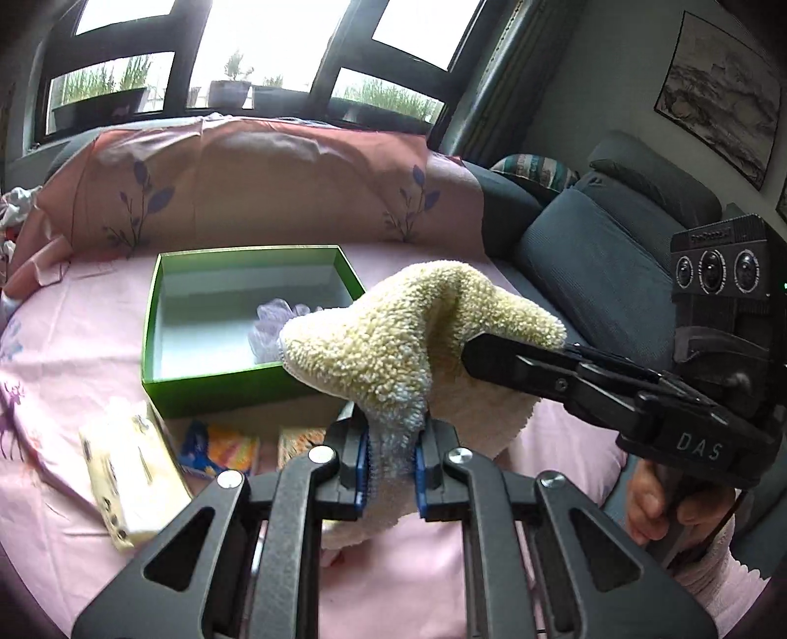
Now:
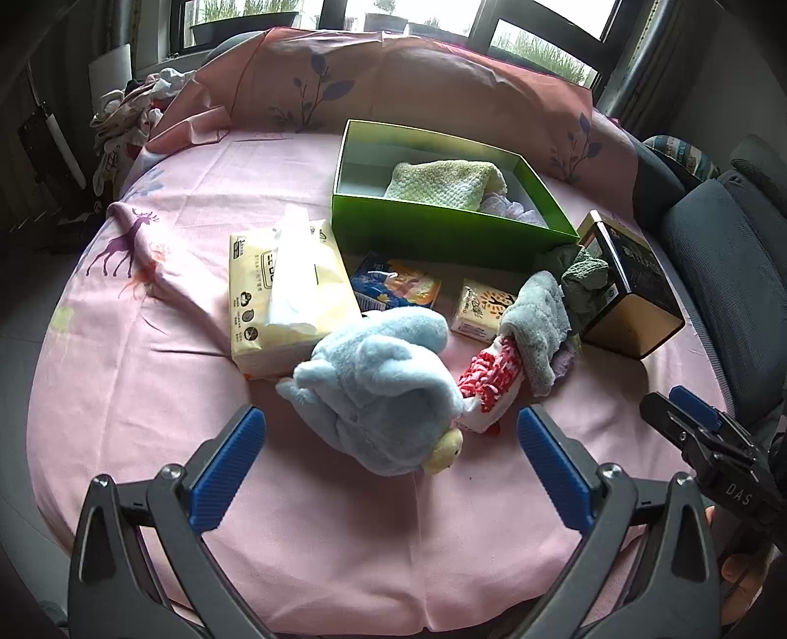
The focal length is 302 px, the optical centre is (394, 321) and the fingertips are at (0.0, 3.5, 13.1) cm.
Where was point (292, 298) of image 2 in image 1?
[135, 504]
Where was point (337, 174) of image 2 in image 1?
[144, 348]
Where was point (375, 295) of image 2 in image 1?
[203, 468]
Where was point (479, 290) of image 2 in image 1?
[295, 436]
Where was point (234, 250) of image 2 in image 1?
[85, 453]
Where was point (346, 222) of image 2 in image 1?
[162, 398]
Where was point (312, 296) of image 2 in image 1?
[148, 497]
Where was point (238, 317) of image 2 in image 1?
[108, 521]
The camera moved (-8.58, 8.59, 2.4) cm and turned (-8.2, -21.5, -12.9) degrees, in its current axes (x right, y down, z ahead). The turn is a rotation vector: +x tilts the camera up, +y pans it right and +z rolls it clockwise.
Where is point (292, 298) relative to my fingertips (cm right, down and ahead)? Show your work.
Same point in image 1: (135, 504)
Lens distortion: too large to triangulate
Depth ≈ 17.9 cm
Right of the camera ≈ -6.3 cm
Down from the camera ≈ -1.4 cm
Offset = (right, down, depth) − fingertips = (-6.3, -1.4, 17.9) − (0.0, 3.5, 13.1) = (-6.3, -4.9, 4.8) cm
If I closed now, would that point be between the fingertips? no
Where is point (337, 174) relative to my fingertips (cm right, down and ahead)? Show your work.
Same point in image 1: (144, 348)
Lens distortion: too large to triangulate
Depth ≈ 25.3 cm
Right of the camera ≈ -5.3 cm
Down from the camera ≈ -13.7 cm
Offset = (right, down, depth) − fingertips = (-5.3, -13.7, 25.3) − (0.0, 3.5, 13.1) = (-5.3, -17.2, 12.2) cm
If I closed now, would that point be between the fingertips? no
